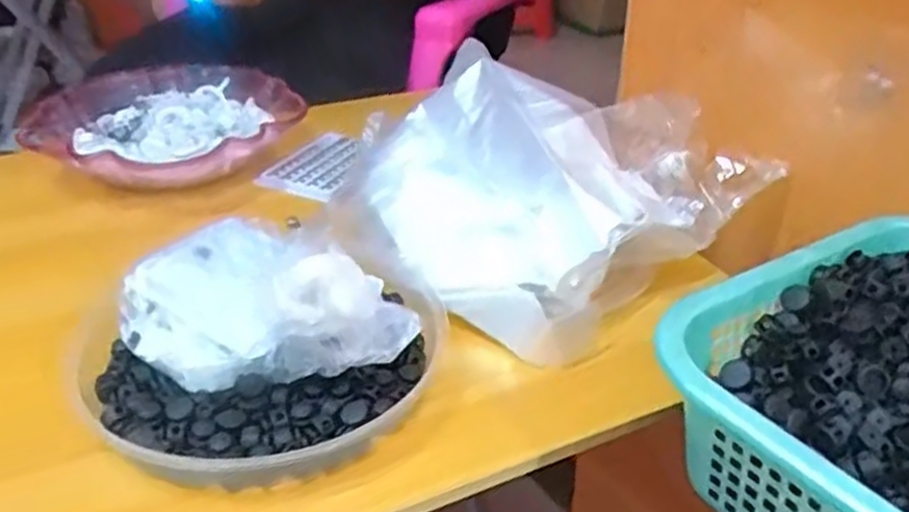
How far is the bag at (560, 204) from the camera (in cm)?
67.1
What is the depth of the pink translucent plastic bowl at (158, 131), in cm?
81.7
